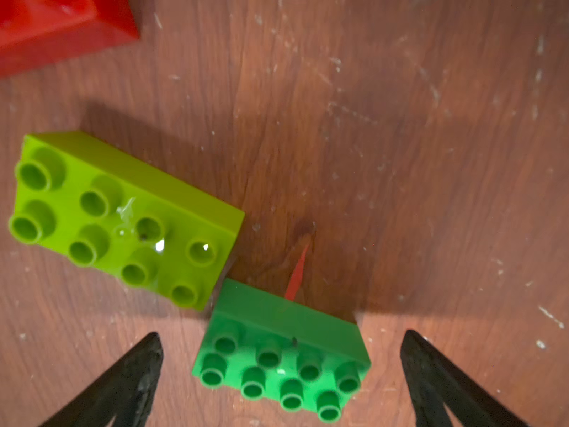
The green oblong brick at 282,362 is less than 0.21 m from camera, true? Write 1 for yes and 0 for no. 1
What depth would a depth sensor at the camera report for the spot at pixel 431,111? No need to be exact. 0.08 m, roughly.
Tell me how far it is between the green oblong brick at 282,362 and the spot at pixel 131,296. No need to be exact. Just about 0.07 m.
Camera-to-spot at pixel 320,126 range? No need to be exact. I'd estimate 0.08 m.
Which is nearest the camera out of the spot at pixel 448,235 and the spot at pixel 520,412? The nearer one is the spot at pixel 448,235.
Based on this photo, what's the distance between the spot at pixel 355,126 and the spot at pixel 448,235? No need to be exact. Around 0.06 m, point to point.
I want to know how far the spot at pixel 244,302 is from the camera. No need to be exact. The depth is 0.09 m.
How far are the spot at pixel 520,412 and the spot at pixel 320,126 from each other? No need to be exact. The distance is about 0.18 m.
